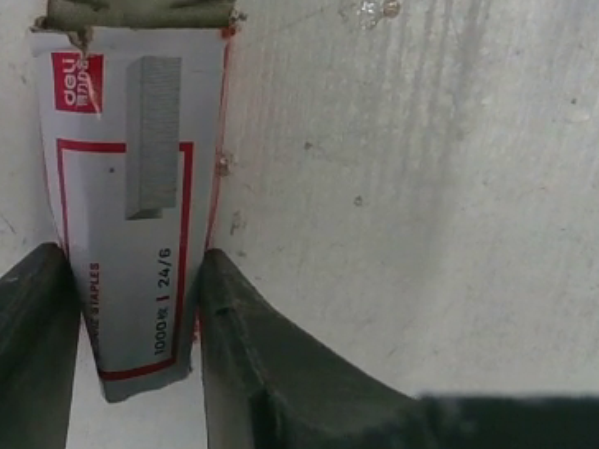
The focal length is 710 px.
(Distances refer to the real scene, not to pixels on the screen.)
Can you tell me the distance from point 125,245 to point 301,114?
44mm

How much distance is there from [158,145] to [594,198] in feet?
0.292

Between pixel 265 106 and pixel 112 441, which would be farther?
pixel 112 441

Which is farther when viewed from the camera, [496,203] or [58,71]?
[496,203]

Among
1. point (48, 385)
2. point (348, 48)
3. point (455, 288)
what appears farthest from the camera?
point (455, 288)

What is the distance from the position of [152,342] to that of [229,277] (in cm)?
2.4

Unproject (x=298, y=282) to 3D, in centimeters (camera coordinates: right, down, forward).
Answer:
(-0.1, 1.2, 15.6)

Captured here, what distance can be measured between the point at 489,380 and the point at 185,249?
78mm

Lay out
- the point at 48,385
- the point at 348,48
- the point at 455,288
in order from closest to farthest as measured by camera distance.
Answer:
the point at 48,385 → the point at 348,48 → the point at 455,288

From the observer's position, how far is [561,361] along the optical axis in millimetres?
169

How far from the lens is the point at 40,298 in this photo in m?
0.107

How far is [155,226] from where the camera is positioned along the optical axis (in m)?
0.128

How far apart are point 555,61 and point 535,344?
61 millimetres

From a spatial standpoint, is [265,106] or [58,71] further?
[265,106]

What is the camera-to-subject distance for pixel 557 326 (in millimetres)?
165

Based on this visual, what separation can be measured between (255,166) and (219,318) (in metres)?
0.046

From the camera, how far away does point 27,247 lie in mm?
147

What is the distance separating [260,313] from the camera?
4.14 inches

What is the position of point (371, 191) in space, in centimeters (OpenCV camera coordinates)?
(1.4, -0.7, 15.0)

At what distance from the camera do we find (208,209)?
0.438ft

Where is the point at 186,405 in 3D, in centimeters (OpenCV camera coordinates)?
(-2.6, 4.2, 16.5)

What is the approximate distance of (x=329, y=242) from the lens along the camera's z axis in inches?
6.04

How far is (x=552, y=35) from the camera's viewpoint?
142 millimetres
